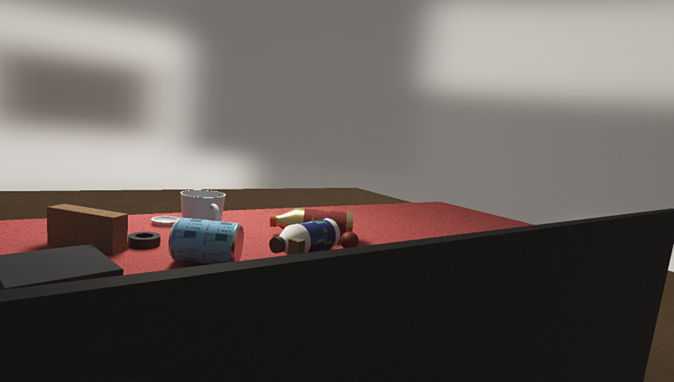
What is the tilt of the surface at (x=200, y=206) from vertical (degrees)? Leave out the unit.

5

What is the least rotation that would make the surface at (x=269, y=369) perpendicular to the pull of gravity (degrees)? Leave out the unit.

90

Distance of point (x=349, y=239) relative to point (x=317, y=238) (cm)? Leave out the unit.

8.6

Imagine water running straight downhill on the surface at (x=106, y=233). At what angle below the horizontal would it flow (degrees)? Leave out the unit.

90

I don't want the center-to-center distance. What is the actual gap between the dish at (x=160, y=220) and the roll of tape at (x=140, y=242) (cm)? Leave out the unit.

10.8

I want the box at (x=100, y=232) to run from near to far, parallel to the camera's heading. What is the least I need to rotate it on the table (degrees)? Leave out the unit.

78

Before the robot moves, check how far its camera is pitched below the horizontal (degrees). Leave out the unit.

8

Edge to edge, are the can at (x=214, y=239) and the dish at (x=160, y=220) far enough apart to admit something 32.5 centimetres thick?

no

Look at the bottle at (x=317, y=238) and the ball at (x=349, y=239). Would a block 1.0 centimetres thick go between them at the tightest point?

no

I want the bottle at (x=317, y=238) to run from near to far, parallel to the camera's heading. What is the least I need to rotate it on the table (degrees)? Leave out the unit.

36

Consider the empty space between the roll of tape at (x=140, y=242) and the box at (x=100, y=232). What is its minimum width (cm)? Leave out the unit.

1.3

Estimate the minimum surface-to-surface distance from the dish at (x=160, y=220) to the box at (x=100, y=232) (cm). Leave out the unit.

16.5

